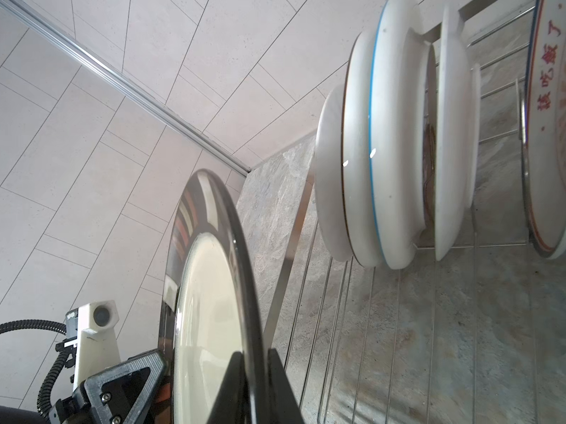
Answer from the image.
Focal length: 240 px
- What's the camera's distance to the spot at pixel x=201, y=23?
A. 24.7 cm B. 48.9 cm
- B. 48.9 cm
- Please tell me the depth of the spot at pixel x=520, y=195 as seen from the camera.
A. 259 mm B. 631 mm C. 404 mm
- A. 259 mm
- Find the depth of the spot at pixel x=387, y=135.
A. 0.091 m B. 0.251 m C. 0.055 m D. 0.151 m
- D. 0.151 m
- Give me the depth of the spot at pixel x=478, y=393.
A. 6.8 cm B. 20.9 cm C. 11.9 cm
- B. 20.9 cm
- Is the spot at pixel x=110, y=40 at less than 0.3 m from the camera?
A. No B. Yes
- A. No
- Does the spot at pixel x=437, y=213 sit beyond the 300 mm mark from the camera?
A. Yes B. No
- B. No
